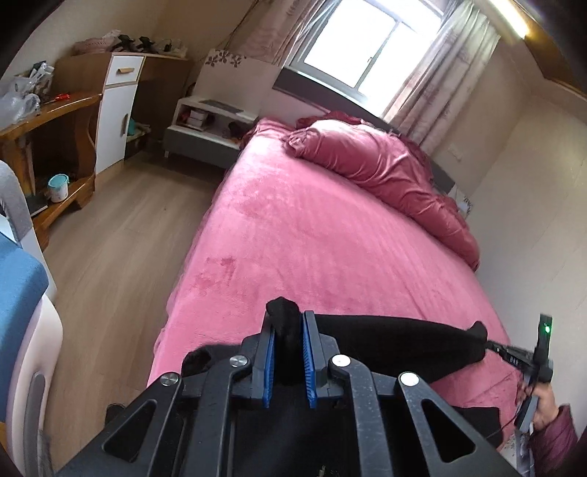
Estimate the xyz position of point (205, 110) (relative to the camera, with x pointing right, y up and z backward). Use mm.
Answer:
(-546, 959, -1193)

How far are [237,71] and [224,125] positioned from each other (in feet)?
1.393

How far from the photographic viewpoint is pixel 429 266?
746 mm

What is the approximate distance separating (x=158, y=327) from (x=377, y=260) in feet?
2.326

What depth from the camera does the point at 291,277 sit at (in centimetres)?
38.7

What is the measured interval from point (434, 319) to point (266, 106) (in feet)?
5.190

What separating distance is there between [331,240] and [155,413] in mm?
504

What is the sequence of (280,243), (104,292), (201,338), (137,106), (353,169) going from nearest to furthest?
(201,338) < (280,243) < (104,292) < (353,169) < (137,106)

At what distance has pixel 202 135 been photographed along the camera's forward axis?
1194mm

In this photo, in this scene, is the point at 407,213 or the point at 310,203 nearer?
the point at 310,203

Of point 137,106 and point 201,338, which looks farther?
point 137,106

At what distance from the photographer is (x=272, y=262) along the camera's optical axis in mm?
393

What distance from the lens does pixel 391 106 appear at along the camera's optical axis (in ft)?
4.480

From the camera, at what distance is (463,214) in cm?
184.6

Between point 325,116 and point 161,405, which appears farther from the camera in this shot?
point 325,116

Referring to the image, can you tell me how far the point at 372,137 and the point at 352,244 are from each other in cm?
76.6

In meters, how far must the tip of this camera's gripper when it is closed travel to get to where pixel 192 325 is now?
0.187

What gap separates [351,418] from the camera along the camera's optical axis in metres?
0.049

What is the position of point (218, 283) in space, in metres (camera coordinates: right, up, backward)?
(-0.103, -0.041, -0.321)

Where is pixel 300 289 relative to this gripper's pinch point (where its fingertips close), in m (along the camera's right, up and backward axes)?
(0.021, -0.021, -0.244)

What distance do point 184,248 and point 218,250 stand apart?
2.098ft

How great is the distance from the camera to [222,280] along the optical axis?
12.91 inches

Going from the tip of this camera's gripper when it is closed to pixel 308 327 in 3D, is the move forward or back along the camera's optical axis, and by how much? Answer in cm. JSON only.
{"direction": "back", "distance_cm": 3.0}

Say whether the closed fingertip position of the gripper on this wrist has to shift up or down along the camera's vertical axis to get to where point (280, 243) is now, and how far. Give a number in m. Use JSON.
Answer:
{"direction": "up", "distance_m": 0.058}

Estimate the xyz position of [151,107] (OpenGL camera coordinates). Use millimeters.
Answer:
(-1064, 1154, -1231)

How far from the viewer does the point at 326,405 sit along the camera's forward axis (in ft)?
0.201

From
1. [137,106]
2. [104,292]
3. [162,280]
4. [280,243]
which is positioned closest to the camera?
[280,243]
